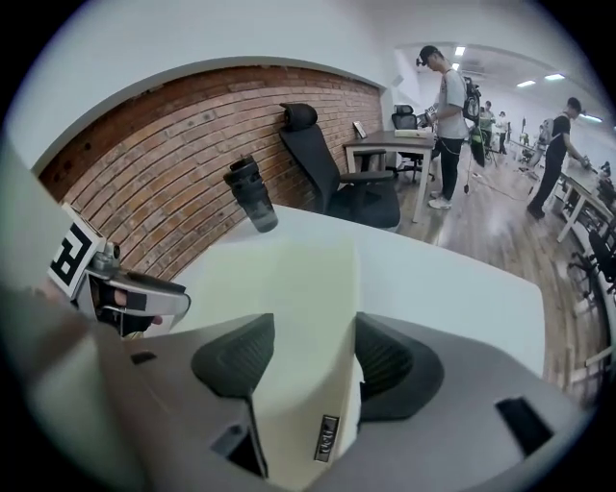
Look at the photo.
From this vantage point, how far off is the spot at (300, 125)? 0.705 m or so.
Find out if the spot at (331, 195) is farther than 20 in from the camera Yes.
